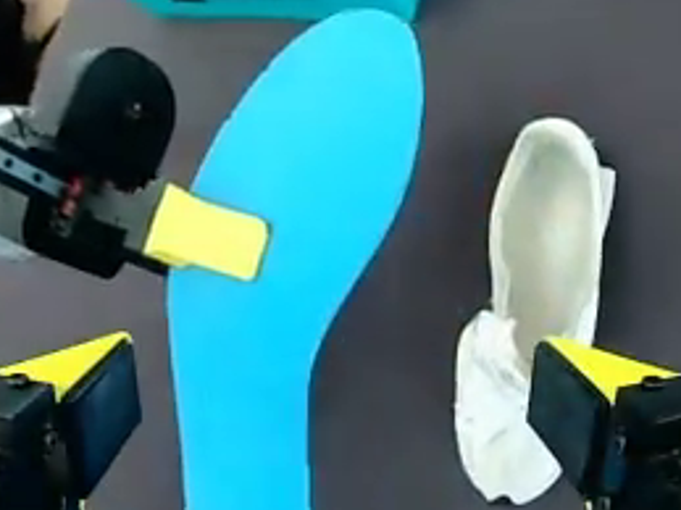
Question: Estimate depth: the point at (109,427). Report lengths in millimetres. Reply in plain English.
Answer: Roughly 95 mm from the viewpoint.

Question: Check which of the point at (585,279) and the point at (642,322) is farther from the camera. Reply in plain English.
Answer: That's the point at (642,322).

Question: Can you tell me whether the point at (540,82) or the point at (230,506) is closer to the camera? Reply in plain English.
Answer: Closer: the point at (230,506)

